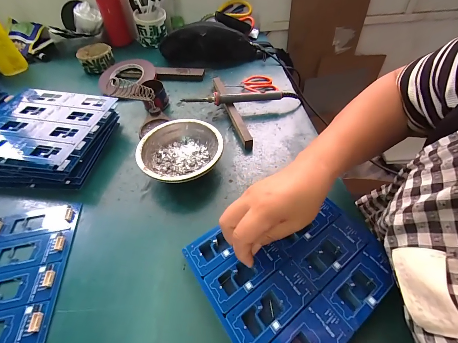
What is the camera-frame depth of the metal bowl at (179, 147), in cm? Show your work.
Opposite edges: (135, 150), (223, 150)
Actual size across the view ≈ 14.1 cm
Size in pixels = 223 - 135 = 88 px
Focal length ≈ 240 px
Distance = focal length * actual size / size in pixels = 240 * 14.1 / 88 = 38.5 cm
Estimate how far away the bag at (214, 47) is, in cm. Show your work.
Opposite edges: (158, 47), (257, 51)
Actual size across the view ≈ 26.2 cm
Size in pixels = sqrt((257 - 158)^2 + (51 - 47)^2) = 99 px
Distance = focal length * actual size / size in pixels = 240 * 26.2 / 99 = 63.5 cm
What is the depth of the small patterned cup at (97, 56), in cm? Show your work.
Opposite edges: (76, 56), (114, 56)
Actual size across the view ≈ 10.2 cm
Size in pixels = 114 - 76 = 38 px
Distance = focal length * actual size / size in pixels = 240 * 10.2 / 38 = 64.4 cm
